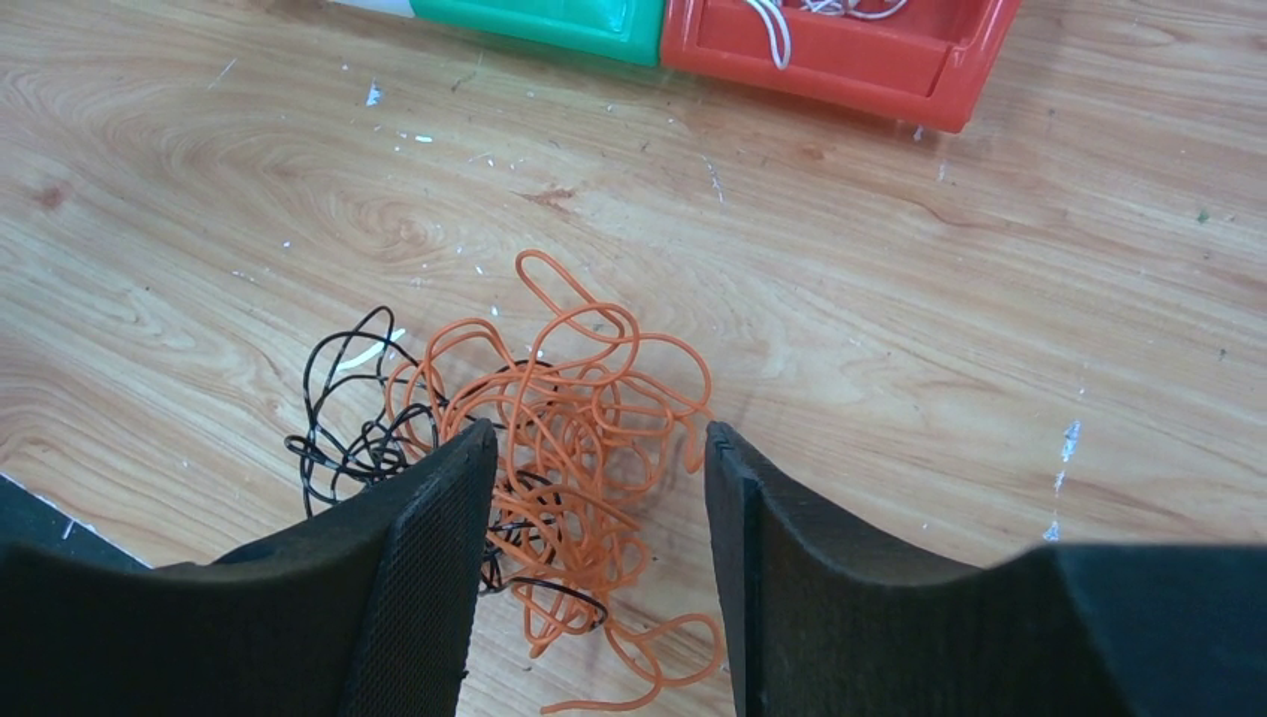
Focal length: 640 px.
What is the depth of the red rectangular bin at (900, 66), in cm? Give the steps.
True span ≈ 11.6 cm
Edges: (670, 65), (991, 65)
Apparent span = 991 - 670 = 321 px
Distance = focal length × true span / apparent span = 640 × 11.6 / 321 = 23.1 cm
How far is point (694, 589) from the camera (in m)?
0.215
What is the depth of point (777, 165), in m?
0.268
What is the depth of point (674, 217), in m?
0.266
